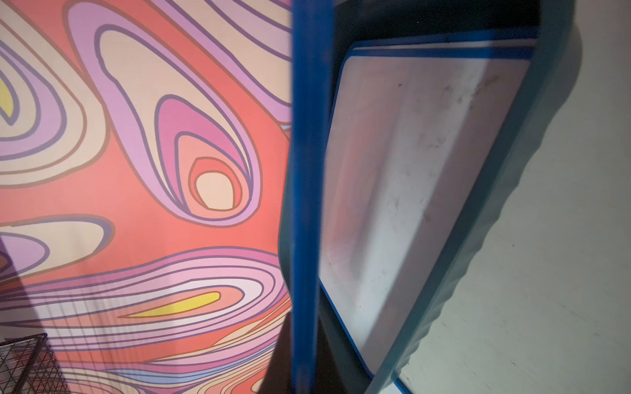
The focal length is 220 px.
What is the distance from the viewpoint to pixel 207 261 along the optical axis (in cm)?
36.7

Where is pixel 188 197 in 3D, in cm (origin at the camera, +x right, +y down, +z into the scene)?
(-16.6, 0.1, 31.6)

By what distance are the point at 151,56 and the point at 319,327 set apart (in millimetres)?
303

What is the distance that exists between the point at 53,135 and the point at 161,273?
210 mm

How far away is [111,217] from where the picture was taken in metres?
0.291

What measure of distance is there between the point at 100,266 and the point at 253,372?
1.312 ft

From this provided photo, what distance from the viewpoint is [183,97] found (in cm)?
26.7

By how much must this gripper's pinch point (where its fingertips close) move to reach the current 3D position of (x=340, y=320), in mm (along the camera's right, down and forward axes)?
(46, 102, 196)

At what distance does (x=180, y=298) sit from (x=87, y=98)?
0.969 feet

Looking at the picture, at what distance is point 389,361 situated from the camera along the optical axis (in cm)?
16.8

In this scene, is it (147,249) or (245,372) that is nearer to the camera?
(147,249)

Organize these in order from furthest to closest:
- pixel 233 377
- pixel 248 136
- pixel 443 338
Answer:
pixel 233 377, pixel 248 136, pixel 443 338

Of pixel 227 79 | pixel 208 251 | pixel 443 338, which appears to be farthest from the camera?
pixel 208 251

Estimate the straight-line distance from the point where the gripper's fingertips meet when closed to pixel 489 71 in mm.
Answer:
154

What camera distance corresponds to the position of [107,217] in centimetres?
28.9

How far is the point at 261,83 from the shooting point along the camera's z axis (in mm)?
291

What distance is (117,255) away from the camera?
0.312 metres

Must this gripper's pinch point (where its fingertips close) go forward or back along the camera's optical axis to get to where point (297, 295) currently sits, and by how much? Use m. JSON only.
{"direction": "back", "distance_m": 0.036}

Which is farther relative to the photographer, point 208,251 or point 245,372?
point 245,372

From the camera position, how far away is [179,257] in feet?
1.139

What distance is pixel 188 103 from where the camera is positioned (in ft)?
0.891

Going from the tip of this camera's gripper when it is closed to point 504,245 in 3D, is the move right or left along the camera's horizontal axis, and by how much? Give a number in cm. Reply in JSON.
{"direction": "right", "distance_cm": 14.3}

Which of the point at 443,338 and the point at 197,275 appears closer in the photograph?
the point at 443,338

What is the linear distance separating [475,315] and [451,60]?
0.179 m

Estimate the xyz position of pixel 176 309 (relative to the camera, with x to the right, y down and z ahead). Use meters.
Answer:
(-0.221, 0.182, 0.381)

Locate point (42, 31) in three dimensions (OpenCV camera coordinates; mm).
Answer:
(-246, -145, 207)

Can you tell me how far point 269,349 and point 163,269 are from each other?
1.019 feet
